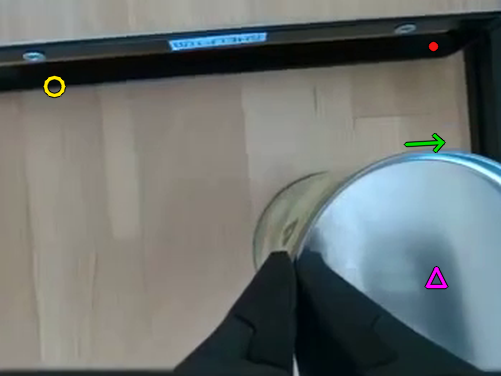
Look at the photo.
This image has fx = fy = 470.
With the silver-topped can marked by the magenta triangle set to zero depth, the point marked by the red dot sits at eight centimetres.
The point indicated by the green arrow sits twenty-one centimetres from the camera.
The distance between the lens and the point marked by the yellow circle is nineteen centimetres.
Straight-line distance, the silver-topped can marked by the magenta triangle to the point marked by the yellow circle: sixteen centimetres.
